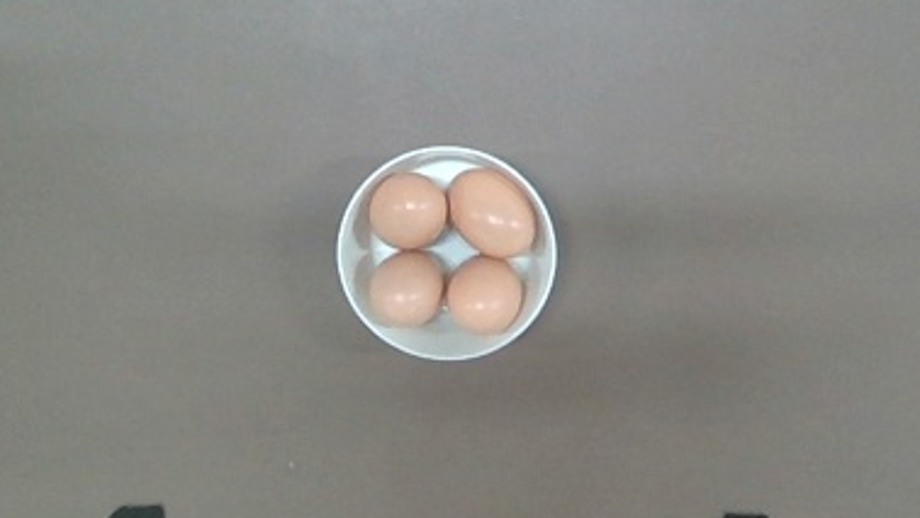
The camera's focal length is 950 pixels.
How wide does the white bowl measure?
About 12.0 centimeters, judging by the image.
For my lab report, what is the width of the brown egg near <490, 207>?
Around 5.5 centimeters across.
I'd like the distance from the camera to the brown egg near <490, 207>.
51.1 centimeters, roughly.
